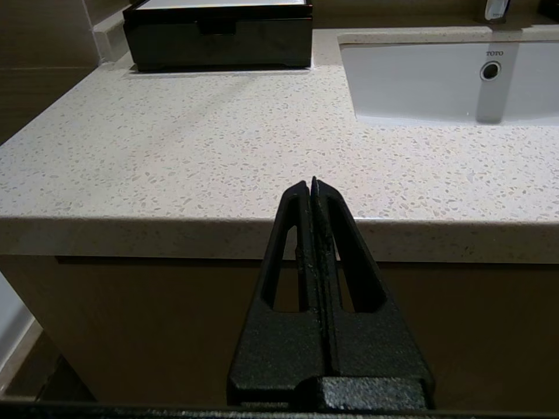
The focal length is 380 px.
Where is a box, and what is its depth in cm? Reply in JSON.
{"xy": [218, 40], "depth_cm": 43.5}
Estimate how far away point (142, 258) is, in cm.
28.4
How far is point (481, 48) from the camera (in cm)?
57.1
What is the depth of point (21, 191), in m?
0.282
